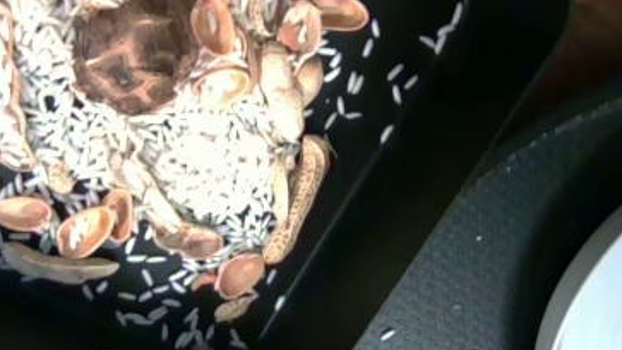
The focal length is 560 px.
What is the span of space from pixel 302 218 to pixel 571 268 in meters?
0.12

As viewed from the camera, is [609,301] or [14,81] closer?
[14,81]

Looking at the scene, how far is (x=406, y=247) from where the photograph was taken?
177 mm

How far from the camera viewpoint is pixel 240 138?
0.595 feet

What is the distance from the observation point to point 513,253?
0.740ft

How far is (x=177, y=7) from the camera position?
154mm

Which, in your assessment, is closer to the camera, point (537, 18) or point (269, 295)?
point (537, 18)

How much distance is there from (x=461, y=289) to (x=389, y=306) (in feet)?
0.10

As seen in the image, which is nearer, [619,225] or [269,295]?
[269,295]

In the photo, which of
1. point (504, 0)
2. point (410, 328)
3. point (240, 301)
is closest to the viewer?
point (504, 0)

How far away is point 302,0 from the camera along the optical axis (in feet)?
0.56

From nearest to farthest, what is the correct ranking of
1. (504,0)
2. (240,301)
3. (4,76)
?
(4,76) → (504,0) → (240,301)

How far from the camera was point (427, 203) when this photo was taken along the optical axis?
178mm

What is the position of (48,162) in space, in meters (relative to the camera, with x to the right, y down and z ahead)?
(-0.080, -0.004, 0.169)

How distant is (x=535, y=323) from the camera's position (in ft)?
0.79

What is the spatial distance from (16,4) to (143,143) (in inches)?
2.05

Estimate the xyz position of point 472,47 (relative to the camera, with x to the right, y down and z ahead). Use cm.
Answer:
(5.4, -4.3, 19.0)

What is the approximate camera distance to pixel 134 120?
0.563 ft

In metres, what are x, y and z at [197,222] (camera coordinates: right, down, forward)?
(-0.038, 0.016, 0.186)

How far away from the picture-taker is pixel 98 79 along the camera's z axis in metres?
0.14

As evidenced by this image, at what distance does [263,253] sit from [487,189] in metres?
0.09

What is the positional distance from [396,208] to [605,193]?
10.0 centimetres

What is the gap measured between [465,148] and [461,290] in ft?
0.25
